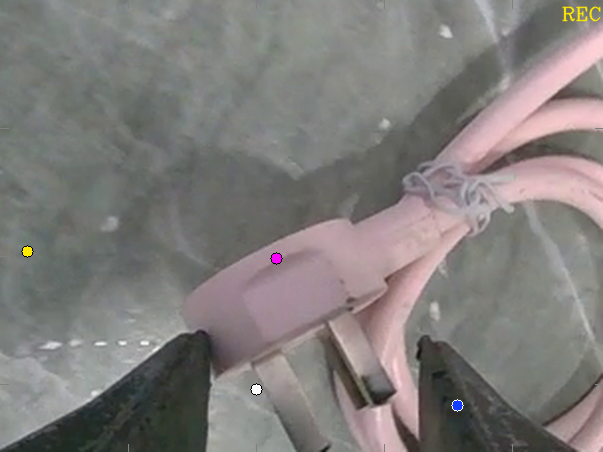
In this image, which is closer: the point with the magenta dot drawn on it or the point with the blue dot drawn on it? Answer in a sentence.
The point with the blue dot drawn on it is in front.
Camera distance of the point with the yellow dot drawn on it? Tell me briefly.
Depth: 16.3 cm.
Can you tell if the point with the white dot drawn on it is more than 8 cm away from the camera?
Yep.
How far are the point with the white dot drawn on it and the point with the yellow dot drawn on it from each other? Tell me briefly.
Somewhere around 5.7 cm.
